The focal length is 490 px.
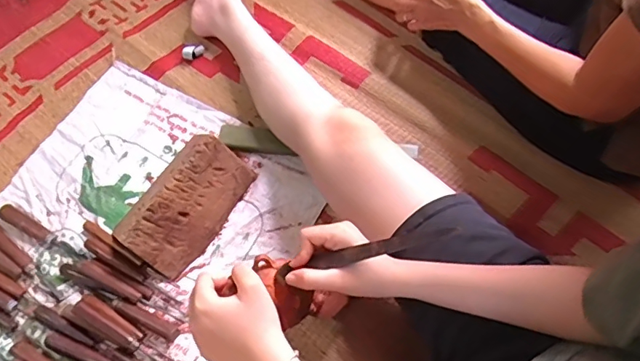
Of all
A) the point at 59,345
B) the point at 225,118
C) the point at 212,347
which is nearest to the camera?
the point at 212,347

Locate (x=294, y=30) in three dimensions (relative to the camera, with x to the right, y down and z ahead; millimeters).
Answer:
(-45, -269, 880)

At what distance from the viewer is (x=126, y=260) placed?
2.418ft

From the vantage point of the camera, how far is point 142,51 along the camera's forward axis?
893 millimetres

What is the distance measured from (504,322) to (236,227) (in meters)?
0.43

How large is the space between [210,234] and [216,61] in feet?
1.06

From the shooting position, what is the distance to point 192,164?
733 millimetres

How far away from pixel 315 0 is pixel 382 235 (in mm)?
539

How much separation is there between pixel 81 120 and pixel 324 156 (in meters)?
0.46

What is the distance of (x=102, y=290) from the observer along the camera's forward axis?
2.387ft

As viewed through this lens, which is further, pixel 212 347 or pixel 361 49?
pixel 361 49

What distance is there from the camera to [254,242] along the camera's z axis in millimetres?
754

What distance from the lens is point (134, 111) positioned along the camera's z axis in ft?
2.76

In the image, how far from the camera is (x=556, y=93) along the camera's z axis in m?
0.64

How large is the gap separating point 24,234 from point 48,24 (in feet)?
1.38

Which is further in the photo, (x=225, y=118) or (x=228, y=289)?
(x=225, y=118)

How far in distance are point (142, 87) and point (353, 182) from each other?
1.490ft

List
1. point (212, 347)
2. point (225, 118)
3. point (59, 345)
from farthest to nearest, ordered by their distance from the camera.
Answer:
point (225, 118), point (59, 345), point (212, 347)

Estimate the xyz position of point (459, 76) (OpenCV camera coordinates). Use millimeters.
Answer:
(240, -180, 843)

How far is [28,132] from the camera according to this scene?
849 mm

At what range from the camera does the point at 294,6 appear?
0.93 metres

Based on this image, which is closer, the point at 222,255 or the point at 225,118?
the point at 222,255

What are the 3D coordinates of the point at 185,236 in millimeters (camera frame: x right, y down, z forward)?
(-202, 84, 736)
